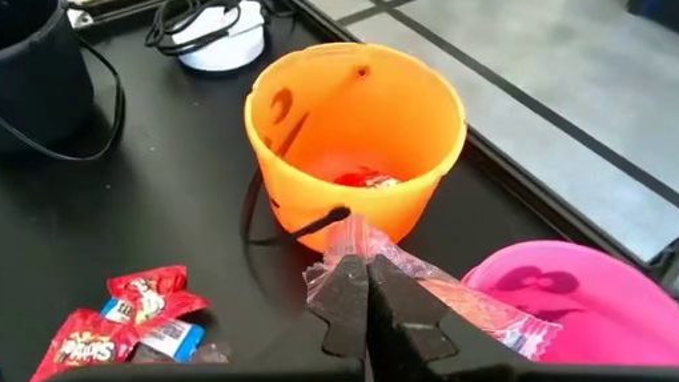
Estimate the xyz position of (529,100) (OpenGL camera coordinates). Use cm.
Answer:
(81.4, 38.8, -190.5)

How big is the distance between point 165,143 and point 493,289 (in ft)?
1.252

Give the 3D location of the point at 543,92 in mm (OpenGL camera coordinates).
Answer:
(896, 431, -1947)

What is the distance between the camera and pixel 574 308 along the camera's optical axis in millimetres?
331

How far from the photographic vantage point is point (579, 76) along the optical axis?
2040mm

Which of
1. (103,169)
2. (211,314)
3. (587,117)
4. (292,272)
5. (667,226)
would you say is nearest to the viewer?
(211,314)

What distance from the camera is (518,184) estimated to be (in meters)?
0.472

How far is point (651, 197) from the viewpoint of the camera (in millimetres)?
1606

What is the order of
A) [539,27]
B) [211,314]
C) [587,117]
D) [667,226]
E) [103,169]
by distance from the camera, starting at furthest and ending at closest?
[539,27]
[587,117]
[667,226]
[103,169]
[211,314]

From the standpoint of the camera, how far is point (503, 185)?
0.483 meters

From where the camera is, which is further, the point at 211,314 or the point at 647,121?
the point at 647,121

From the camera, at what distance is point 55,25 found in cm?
40.3

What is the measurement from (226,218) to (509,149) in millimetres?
1505

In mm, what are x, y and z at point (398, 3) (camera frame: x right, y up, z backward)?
(311, 993, -2339)

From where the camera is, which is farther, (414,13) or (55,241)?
(414,13)

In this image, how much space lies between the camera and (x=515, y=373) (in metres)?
0.041

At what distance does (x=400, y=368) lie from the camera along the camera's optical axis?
2.87 inches

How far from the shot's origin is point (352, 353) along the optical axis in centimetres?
6.1

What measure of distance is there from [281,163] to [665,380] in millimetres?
281

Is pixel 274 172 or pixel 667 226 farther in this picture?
pixel 667 226

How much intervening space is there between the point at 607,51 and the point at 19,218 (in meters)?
2.508

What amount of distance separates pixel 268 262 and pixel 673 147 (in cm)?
198.0

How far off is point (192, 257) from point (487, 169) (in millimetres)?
330
